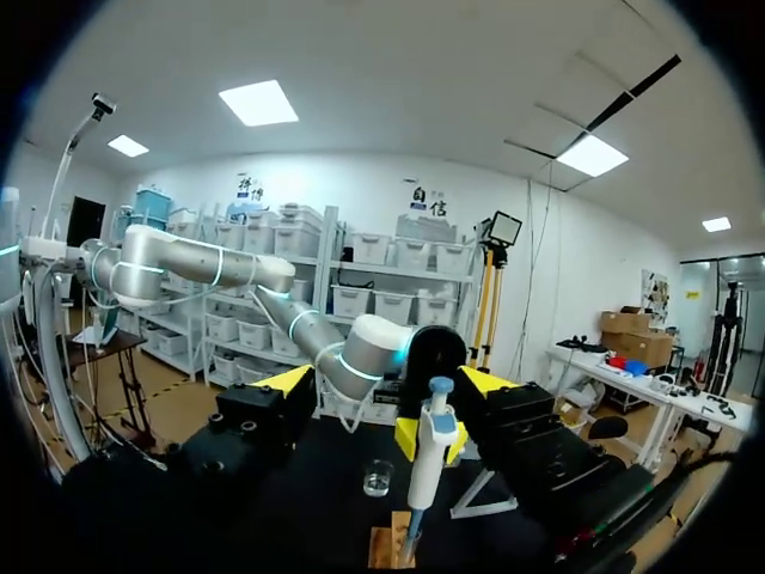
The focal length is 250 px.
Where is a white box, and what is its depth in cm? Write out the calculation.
Position in the image: (352, 299)
Endpoints: (334, 300), (367, 304)
Size in the image = √((367 − 334)² + (304 − 300)²) = 33 px
Physical size ≈ 24.8 cm
Depth = focal length × physical size ÷ size in the image = 250 × 24.8 ÷ 33 = 187.9 cm
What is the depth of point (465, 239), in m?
2.42
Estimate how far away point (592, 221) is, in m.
2.45
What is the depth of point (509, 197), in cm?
244.4
